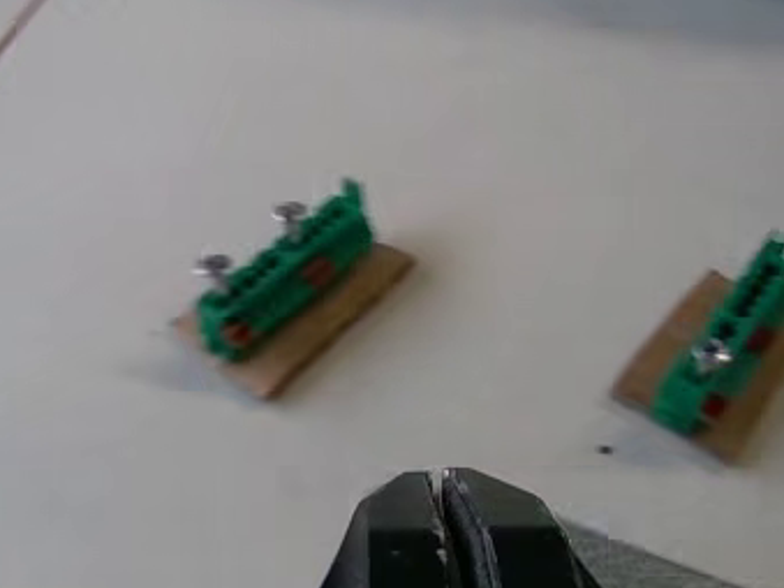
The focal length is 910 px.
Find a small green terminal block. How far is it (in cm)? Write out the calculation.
Location: (711, 371)
Edge pixels: (711, 320), (759, 356)
Size in the image = √((759 − 711)² + (356 − 320)²) = 60 px
True size ≈ 1.2 cm
Depth = focal length × true size ÷ size in the image = 910 × 1.2 ÷ 60 = 18.2 cm
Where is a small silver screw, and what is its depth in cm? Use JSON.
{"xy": [213, 267], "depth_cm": 18.0}
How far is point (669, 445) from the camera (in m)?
0.185
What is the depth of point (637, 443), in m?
0.185
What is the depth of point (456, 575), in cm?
7.6
